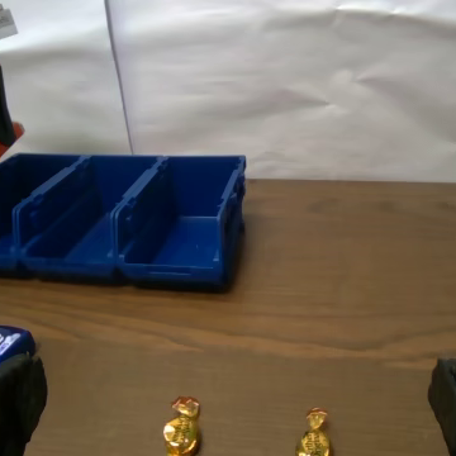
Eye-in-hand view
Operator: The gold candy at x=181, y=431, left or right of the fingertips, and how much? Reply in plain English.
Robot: Laterally, the gold candy at x=181, y=431 lies away from the gripper tips by 40 mm left.
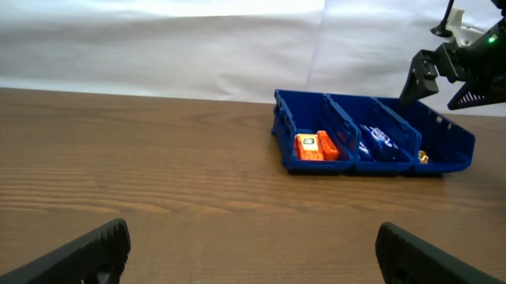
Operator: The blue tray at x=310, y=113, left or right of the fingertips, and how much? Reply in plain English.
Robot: Laterally, the blue tray at x=310, y=113 lies away from the gripper tips by 97 mm right.
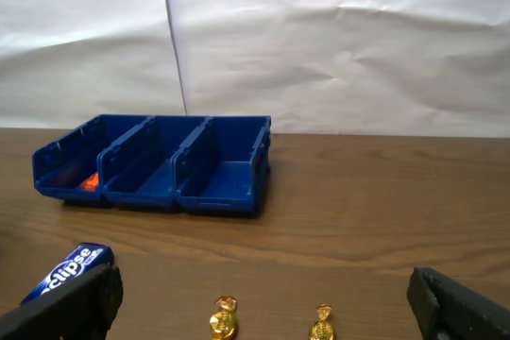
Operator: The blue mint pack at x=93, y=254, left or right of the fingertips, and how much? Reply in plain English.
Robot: Laterally, the blue mint pack at x=93, y=254 lies away from the gripper tips by 183 mm left.
